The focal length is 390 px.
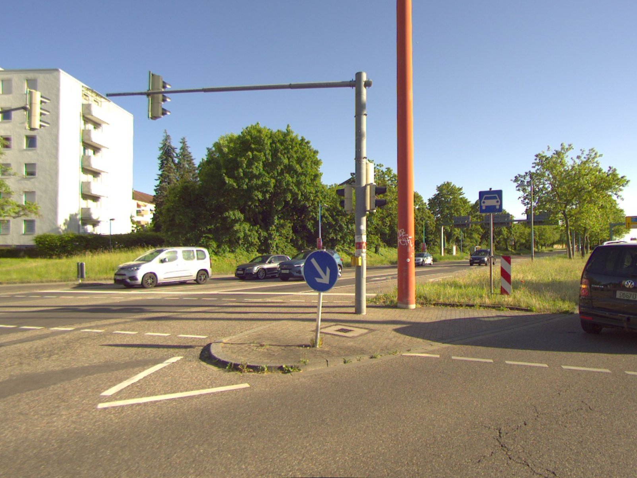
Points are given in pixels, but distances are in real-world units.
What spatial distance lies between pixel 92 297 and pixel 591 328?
1387 centimetres

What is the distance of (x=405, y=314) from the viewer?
28.3ft

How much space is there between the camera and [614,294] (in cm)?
575

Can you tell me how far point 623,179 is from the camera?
3728 centimetres

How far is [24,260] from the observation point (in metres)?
30.8

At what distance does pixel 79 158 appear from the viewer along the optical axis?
1717 inches

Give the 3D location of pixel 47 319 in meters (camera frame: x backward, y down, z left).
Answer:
(-8.71, 1.70, 5.93)

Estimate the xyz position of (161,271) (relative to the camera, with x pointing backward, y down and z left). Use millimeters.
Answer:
(-17968, 1443, 7132)

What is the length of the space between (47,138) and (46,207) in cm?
669

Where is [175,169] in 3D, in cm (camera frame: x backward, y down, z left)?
(-6668, -1129, 2407)

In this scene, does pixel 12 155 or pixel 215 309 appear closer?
pixel 215 309

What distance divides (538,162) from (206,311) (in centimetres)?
3923

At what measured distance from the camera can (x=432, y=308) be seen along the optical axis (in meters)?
9.24

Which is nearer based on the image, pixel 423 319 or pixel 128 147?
pixel 423 319

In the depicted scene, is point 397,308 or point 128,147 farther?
point 128,147

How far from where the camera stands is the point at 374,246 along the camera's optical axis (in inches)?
2235

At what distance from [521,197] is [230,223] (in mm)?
31333

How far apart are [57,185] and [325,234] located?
1153 inches

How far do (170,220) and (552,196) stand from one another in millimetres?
34908

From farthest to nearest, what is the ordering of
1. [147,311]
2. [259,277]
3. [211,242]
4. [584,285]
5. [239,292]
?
[211,242]
[259,277]
[239,292]
[147,311]
[584,285]

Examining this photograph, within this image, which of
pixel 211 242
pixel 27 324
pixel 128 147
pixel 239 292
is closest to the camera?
pixel 27 324

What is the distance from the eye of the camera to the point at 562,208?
1506 inches

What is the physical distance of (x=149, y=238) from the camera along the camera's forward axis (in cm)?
4187
